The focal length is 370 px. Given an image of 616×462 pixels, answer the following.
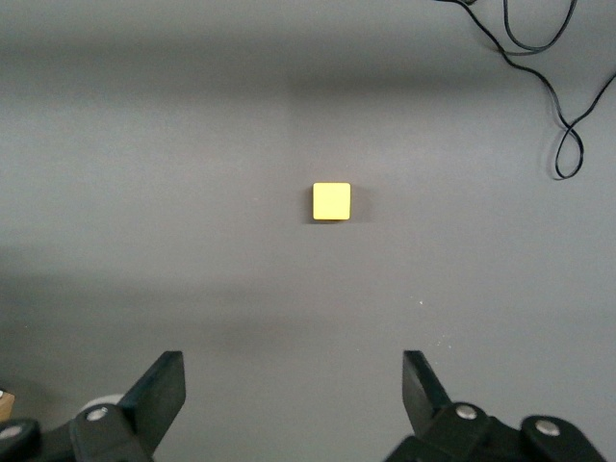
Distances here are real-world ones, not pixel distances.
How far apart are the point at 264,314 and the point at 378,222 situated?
0.229 m

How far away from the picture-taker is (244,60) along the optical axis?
0.540m

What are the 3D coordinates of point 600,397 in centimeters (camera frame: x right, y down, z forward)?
(45.7, 26.0, 58.4)

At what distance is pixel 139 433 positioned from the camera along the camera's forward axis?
11.6 cm

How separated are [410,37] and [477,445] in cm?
55.5

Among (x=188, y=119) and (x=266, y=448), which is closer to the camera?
(x=188, y=119)

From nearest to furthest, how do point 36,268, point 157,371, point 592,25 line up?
1. point 157,371
2. point 592,25
3. point 36,268

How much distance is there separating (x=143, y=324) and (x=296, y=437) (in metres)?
0.313

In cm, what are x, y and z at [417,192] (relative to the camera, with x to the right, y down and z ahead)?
(15.9, -5.9, 55.5)

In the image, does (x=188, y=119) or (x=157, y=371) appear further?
(x=188, y=119)

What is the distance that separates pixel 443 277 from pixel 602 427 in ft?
1.170

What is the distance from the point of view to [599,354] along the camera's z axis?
575mm

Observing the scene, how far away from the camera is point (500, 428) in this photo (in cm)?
10.5

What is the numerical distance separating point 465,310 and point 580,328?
0.593 ft

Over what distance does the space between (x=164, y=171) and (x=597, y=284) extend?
0.682m

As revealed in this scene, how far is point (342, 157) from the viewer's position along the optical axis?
552 millimetres

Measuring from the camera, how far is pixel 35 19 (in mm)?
546

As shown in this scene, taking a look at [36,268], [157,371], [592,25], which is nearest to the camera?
[157,371]

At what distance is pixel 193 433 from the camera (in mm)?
623

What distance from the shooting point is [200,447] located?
0.626m

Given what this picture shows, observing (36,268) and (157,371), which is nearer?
(157,371)

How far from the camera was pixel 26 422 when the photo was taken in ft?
0.331

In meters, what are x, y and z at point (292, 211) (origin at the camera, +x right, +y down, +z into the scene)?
(-0.028, -0.032, 0.566)
